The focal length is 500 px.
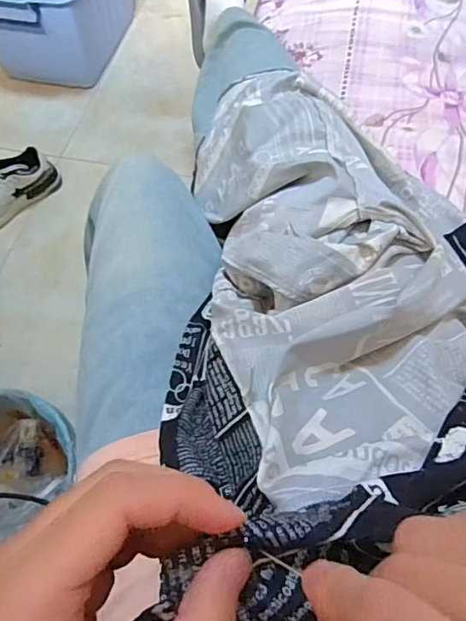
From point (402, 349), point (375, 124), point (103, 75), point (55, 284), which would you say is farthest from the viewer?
point (103, 75)

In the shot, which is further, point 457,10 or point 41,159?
point 41,159

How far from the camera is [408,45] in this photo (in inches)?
31.57

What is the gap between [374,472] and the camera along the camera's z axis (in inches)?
11.52

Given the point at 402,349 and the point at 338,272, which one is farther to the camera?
the point at 338,272

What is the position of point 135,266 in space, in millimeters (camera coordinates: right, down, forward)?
(-94, -43, 491)

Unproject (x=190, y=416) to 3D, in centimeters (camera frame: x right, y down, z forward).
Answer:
(-3.1, 7.9, 37.7)

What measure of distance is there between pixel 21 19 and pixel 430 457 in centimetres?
139.9

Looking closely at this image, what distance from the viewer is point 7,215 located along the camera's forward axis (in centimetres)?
122.5

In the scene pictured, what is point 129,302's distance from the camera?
456mm

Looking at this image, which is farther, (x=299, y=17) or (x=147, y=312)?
(x=299, y=17)

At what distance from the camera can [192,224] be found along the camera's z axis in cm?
56.9

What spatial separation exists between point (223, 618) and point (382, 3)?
3.208ft

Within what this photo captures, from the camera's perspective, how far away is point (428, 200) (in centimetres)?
65.1

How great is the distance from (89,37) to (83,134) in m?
0.256

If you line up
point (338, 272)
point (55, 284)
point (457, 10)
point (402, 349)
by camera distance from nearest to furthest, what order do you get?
point (402, 349)
point (338, 272)
point (457, 10)
point (55, 284)

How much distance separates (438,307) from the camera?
0.413 metres

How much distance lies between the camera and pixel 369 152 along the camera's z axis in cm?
62.0

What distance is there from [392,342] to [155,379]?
0.193 meters

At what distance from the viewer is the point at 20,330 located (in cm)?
111.9

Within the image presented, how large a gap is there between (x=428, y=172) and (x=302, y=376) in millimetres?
455

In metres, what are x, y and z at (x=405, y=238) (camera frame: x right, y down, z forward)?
(0.162, -0.068, 0.465)

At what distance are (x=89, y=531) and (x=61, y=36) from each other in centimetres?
142.8
